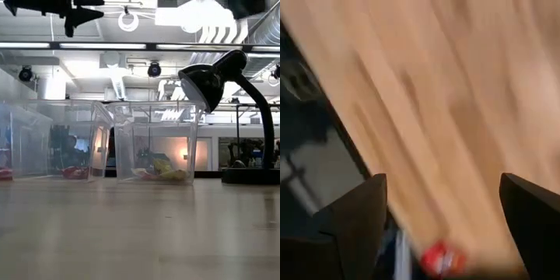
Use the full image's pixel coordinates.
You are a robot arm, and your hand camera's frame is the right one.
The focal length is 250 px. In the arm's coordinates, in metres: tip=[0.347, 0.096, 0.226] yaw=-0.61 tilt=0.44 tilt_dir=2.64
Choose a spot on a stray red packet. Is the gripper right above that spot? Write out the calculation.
Stray red packet: pixel (440, 257)
Going straight down, the gripper lands at: (514, 86)
Offset right in the image ≈ -0.084 m
Offset up in the image ≈ -0.313 m
Image right, in the arm's axes = (cos(yaw), sin(yaw)) = (cos(-0.61), sin(-0.61)) = (0.820, -0.573)
Image up, in the arm's axes = (-sin(yaw), cos(yaw)) = (0.573, 0.820)
Move = offset right · image right + offset up · image up = -0.084 · (0.820, -0.573) + (-0.313) · (0.573, 0.820) = (-0.248, -0.209) m
Goal = tip + move = (0.347, 0.096) + (-0.248, -0.209) = (0.099, -0.113) m
Distance to move = √((-0.248)² + (-0.209)²) = 0.324 m
Lined up (within 0.02 m)? 0.324 ≥ 0.02, so no
